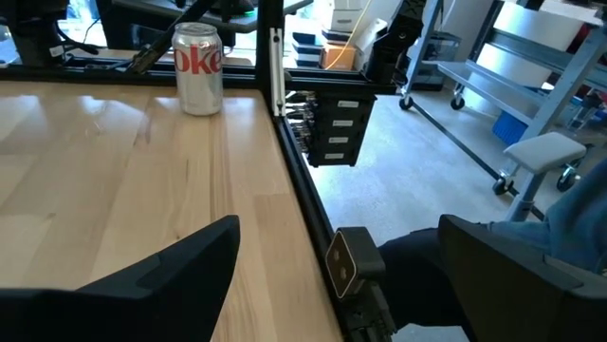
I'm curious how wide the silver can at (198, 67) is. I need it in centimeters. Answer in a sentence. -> Side to side, the width of the silver can at (198, 67) is about 6.3 cm.
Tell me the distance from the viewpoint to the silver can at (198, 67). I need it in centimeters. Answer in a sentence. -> The camera sees the silver can at (198, 67) at a depth of 42.2 cm.
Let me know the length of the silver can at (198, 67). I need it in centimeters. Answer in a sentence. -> The object referred to as the silver can at (198, 67) is roughly 12.8 cm long.
